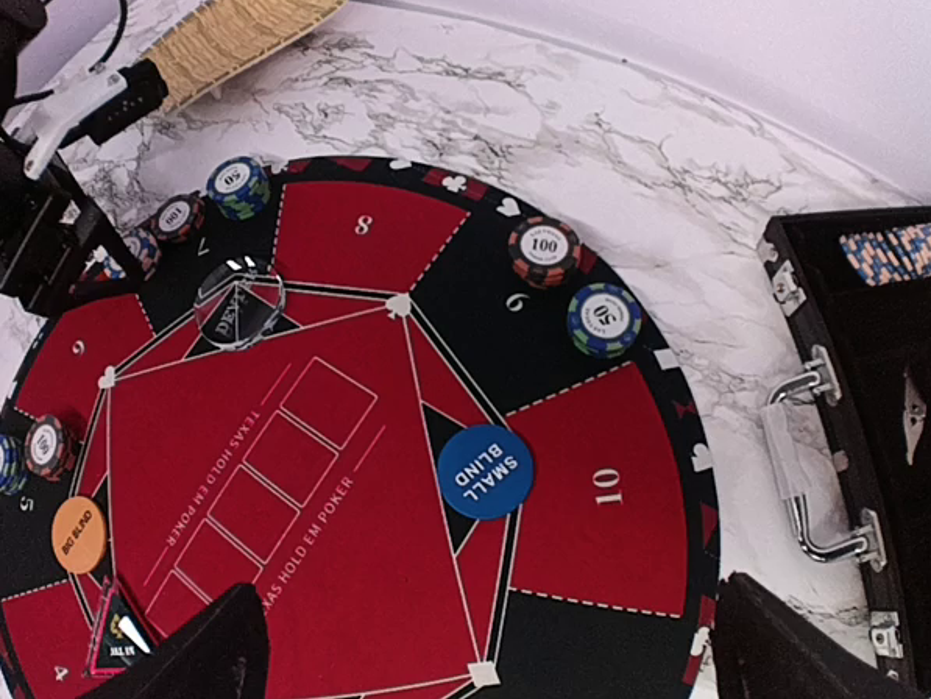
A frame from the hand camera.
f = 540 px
Can you see if the black case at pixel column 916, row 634 is left of the fingertips?

No.

Would a 9.8 cm advance of the TCP along its approach vector fall short of the round blue small-blind disc?

Yes.

How far should the end effector advance along its axis to be level with the black case (cm)? Answer in a sentence.

Ignoring sideways offset, the black case is ahead of the fingertips along the approach axis by 4.1 cm.

Gripper-frame vertical error to the black case (cm)? Answer in a sentence.

Looking through the wrist camera, the vertical separation between the gripper's forward line and the black case is 12.9 cm down.

